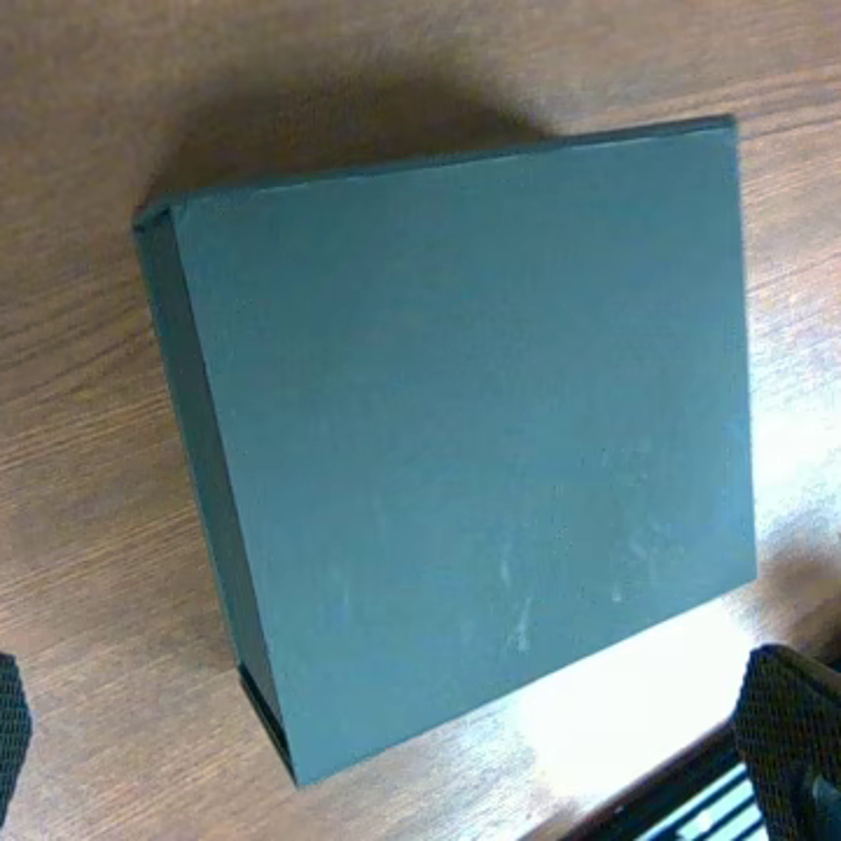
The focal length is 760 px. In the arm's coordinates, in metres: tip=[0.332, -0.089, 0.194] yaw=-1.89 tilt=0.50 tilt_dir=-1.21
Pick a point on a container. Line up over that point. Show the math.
Container: at (468, 433)
Spot straight below the gripper: (166, 435)
Gap right in the image ≈ 0.083 m
Gap up in the image ≈ 0.008 m
Image right, in the arm's axes = (cos(yaw), sin(yaw)) = (cos(-1.89), sin(-1.89)) = (-0.314, -0.949)
Image up, in the arm's axes = (-sin(yaw), cos(yaw)) = (0.949, -0.314)
Move = gap right * image right + gap up * image up = 0.083 * (-0.314, -0.949) + 0.008 * (0.949, -0.314) = (-0.018, -0.081) m
Target = tip + move = (0.332, -0.089) + (-0.018, -0.081) = (0.314, -0.170) m
Distance to move = sqrt((-0.018)^2 + (-0.081)^2) = 0.083 m
Lined up already (within 0.02 m)? 0.083 >= 0.02, so no
